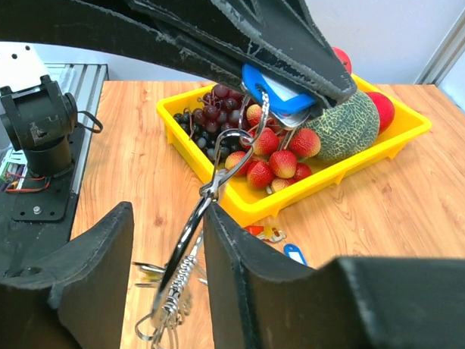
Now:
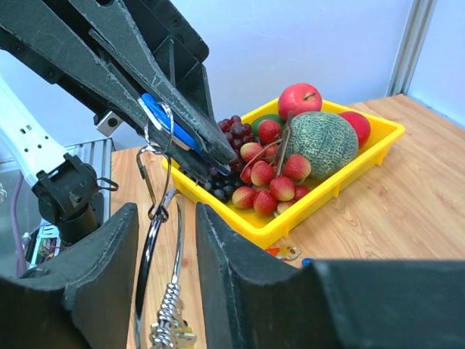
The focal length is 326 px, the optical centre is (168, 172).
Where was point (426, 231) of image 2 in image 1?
[421, 240]
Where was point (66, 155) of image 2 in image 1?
[44, 78]
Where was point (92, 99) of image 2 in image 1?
moved
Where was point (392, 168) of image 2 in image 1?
[403, 165]
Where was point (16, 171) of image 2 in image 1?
out of view
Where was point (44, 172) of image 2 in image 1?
[9, 89]
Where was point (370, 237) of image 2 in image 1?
[362, 235]
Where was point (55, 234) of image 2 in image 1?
[23, 161]
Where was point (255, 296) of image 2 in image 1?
on the gripper
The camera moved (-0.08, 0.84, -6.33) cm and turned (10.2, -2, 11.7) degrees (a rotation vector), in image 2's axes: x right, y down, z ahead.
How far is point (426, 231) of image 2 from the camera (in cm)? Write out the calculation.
Match in image 1: (421, 240)
Lens distortion: small
Without the rotation = (421, 240) rotated by (-10.2, 2, -11.7) degrees = (466, 247)
Disparity in x = 466 - 426 = 40 px
Pixels from centre = 466 - 168 = 298 px
Depth = (focal length · move right - pixels from centre · move ahead) / disparity = (326 · (-0.08) - 298 · (-6.33)) / 40 = (-26.08 - (-1886.34)) / 40 = 1860.26 / 40 = 46.5 cm
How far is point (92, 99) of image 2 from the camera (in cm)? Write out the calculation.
Match in image 1: it moved, so can't triangulate
Depth ≈ 18.8 cm
